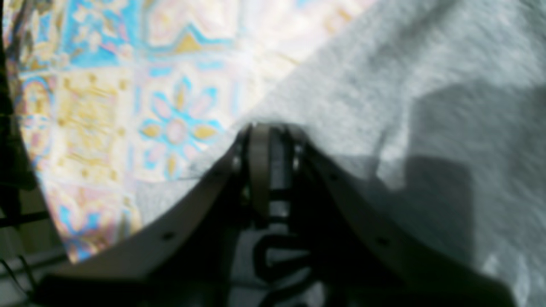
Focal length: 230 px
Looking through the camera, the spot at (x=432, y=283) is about 0.04 metres away.
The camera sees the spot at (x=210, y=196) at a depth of 0.07 metres.
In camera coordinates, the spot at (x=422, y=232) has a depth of 0.10 metres.
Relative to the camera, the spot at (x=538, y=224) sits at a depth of 0.08 metres.
